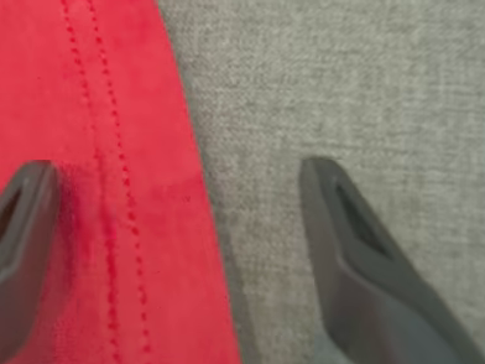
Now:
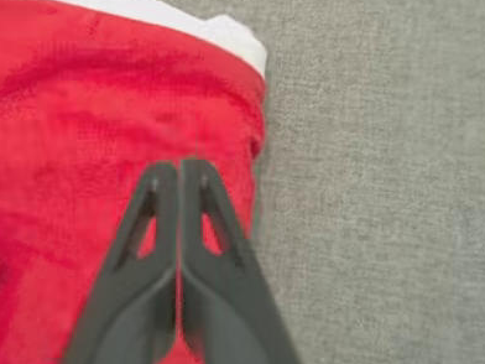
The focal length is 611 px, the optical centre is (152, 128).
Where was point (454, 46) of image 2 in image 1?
out of view
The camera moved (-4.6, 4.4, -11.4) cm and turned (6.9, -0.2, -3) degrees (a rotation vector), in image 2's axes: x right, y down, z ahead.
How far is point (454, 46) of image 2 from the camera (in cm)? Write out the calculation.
In image 1: out of view, so can't triangulate
Depth by eye ≈ 21.8 cm
